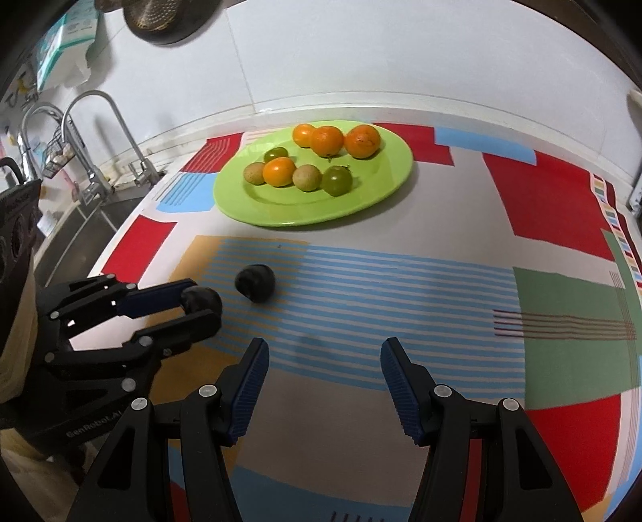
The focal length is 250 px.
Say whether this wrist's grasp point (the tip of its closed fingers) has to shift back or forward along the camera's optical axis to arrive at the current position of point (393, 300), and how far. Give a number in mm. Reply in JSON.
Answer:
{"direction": "forward", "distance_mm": 28}

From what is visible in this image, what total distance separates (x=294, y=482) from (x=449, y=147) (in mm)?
366

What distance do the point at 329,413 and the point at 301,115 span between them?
1.191 ft

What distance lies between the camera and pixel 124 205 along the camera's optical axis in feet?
1.317

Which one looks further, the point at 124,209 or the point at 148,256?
the point at 124,209

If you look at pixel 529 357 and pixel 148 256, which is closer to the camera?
pixel 529 357

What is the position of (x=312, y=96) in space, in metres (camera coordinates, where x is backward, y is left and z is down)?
(-0.289, 0.017, -0.261)

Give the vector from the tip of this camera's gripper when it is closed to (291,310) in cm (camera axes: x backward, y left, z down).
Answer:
(-3.5, 2.3, -1.3)

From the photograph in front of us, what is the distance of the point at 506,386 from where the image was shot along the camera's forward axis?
0.360 feet

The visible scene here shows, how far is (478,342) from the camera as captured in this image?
0.130 metres

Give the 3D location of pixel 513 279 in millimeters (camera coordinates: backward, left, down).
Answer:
(-148, -144, 3)

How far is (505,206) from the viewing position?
19.1 centimetres

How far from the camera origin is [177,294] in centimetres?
14.2

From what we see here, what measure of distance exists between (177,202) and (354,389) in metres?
0.309

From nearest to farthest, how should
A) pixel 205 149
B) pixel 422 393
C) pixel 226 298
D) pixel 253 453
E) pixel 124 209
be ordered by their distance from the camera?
pixel 422 393 < pixel 253 453 < pixel 226 298 < pixel 205 149 < pixel 124 209

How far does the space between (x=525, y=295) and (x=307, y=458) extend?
18.3 centimetres

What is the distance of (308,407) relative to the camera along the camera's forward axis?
0.415 ft

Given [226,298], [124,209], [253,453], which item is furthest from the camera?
[124,209]

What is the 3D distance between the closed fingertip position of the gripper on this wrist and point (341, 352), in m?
0.019

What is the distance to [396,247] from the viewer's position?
0.596ft

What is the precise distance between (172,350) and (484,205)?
271mm

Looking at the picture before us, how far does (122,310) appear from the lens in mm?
116

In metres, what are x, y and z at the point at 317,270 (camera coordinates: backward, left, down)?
(-0.180, 0.005, -0.004)

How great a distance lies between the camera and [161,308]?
13.7 cm

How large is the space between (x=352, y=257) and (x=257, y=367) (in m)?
0.110

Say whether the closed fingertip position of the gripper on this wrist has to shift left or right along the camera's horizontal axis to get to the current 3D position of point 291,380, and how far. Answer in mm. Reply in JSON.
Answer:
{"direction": "left", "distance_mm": 21}

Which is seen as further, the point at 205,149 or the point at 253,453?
the point at 205,149
